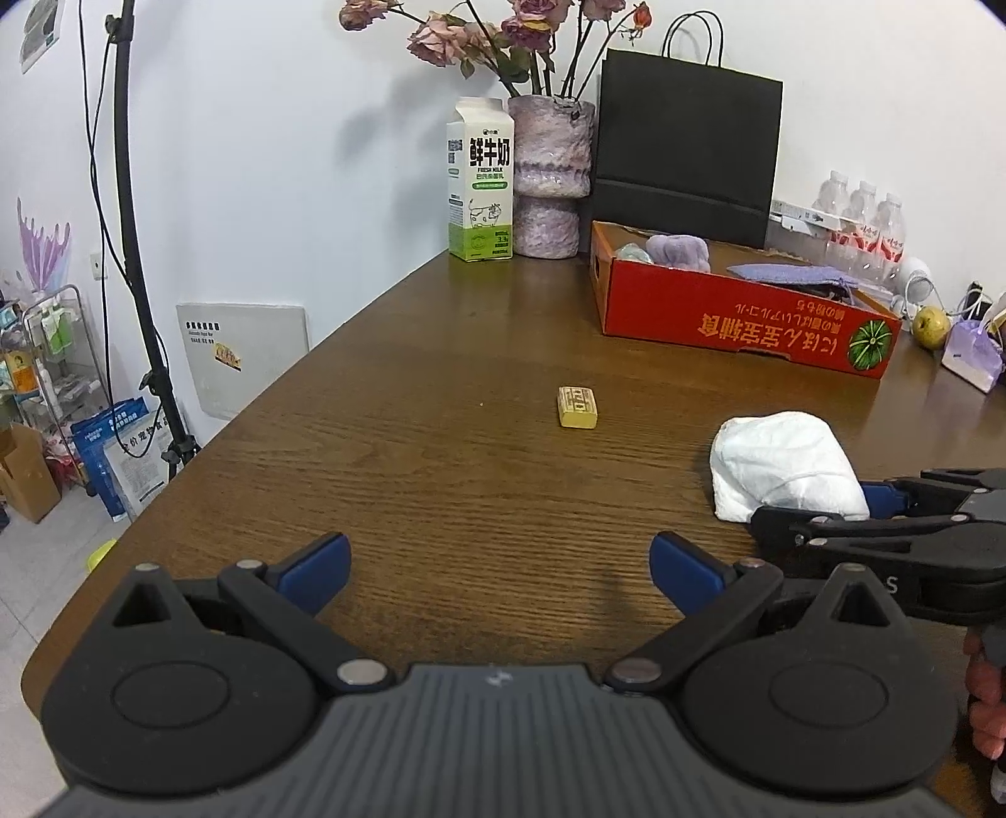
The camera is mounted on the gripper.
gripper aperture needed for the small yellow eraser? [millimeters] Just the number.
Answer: 24
